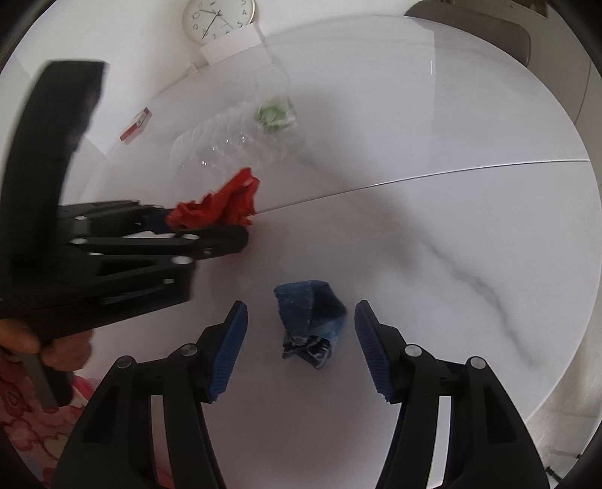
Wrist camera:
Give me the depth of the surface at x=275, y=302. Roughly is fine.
16 cm
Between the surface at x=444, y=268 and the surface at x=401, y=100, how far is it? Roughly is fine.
20 cm
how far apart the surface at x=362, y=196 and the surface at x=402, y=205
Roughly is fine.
3 cm
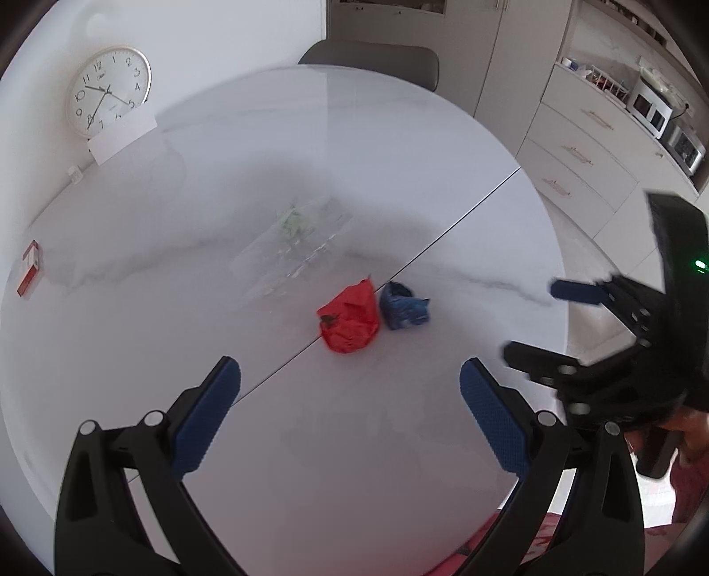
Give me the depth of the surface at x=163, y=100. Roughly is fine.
49 cm
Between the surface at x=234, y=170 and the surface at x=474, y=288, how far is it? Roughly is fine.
37 cm
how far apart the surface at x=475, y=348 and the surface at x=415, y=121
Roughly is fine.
44 cm
